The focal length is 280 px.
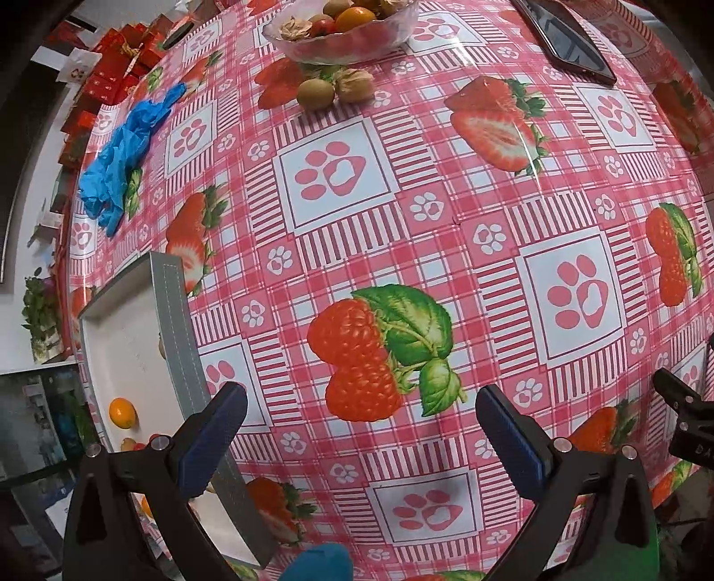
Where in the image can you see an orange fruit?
[121,412]

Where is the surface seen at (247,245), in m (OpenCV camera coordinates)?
(-0.080, -0.043, 0.183)

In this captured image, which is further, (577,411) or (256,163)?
(256,163)

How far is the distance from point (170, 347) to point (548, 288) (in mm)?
256

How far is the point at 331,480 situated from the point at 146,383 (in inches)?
8.27

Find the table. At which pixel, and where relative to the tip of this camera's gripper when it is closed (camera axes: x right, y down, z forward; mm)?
(446,250), offset (50, -66, 21)

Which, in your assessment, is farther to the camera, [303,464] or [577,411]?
[303,464]

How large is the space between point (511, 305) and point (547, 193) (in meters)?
0.077

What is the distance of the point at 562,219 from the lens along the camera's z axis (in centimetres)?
13.1

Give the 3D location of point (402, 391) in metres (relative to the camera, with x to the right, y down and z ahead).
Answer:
(0.025, 0.052, 0.157)

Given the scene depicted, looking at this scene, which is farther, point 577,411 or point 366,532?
point 366,532

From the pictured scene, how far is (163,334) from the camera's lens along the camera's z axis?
0.163 m

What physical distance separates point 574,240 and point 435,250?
92 mm

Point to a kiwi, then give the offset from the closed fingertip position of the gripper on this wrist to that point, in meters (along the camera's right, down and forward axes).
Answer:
(315, 93), offset (-0.031, -0.182, 0.019)

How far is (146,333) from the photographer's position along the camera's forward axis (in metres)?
0.210

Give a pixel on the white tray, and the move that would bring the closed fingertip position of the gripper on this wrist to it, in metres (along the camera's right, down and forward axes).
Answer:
[130, 353], offset (-0.252, 0.018, 0.090)

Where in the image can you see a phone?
[569, 42]

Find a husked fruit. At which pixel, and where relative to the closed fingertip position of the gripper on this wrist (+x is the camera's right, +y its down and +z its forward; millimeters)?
[355, 84], offset (-3, -182, 11)

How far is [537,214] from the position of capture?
0.445 feet

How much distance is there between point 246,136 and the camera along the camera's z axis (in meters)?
0.185

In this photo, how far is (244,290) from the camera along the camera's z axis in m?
0.183

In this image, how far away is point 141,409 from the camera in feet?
0.722

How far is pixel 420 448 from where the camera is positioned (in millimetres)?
154
